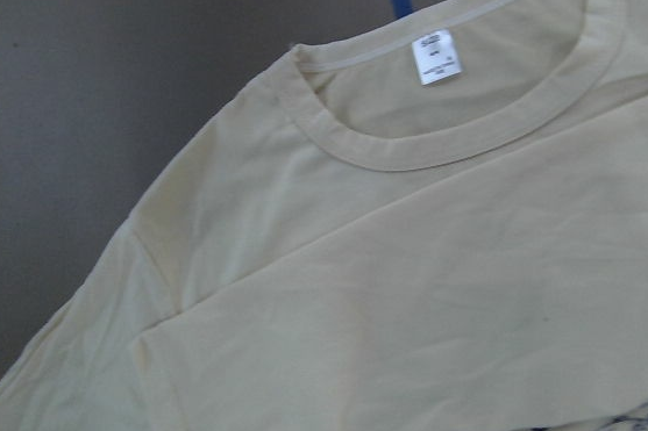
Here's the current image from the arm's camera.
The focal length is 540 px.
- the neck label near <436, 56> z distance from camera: 28.6 cm
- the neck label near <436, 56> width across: 2.1 cm
